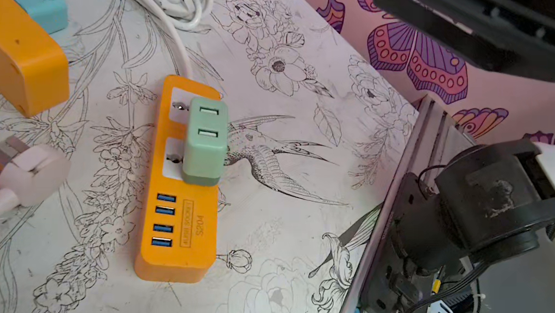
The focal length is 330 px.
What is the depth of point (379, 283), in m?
0.32
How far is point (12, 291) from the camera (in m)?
0.19
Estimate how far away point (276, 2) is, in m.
0.47
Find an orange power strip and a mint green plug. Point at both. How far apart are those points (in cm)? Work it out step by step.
Orange power strip: pixel (181, 207), depth ~ 23.2 cm
Mint green plug: pixel (207, 128), depth ~ 22.4 cm
Gap in the image plane ~ 5.5 cm
Depth gap = 23.2 - 22.4 = 0.8 cm
Distance = sqrt(gap in the image plane**2 + depth gap**2) = sqrt(5.5**2 + 0.8**2) = 5.6 cm
